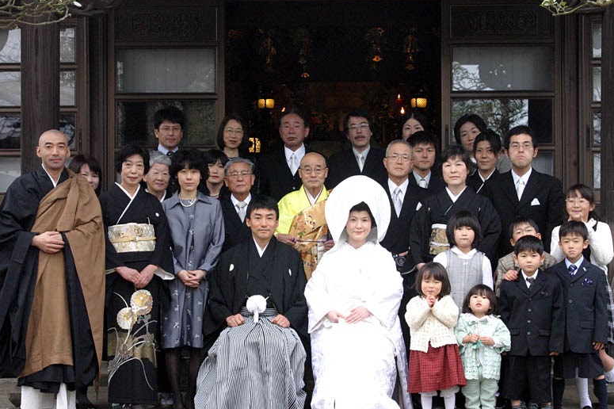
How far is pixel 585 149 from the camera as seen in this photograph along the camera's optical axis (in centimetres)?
819

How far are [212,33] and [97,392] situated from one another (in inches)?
135

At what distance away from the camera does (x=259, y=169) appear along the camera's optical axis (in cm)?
781

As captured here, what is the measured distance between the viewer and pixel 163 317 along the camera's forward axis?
6416mm

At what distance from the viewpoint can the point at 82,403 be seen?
21.9ft

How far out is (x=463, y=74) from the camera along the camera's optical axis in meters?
8.32

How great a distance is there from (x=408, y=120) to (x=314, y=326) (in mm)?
2415

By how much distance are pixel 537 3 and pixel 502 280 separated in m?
3.19

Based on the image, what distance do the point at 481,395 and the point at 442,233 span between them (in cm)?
115

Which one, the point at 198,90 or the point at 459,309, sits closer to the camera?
the point at 459,309

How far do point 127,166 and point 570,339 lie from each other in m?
3.17

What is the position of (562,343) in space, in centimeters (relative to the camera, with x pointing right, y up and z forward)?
(166, -91, 600)

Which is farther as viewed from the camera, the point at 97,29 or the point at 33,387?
the point at 97,29

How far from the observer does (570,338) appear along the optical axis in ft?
19.7

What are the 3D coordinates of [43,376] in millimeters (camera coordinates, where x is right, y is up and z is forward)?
(-1699, -1105, 5972)

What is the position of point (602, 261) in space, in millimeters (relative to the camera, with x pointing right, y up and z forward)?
(2044, -392, 6362)

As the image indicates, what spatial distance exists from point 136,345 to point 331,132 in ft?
26.0

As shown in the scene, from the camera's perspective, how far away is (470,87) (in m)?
8.31

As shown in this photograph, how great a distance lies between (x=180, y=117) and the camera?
7.65 m

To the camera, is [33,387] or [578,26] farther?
[578,26]

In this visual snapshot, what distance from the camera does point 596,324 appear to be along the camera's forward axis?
602cm
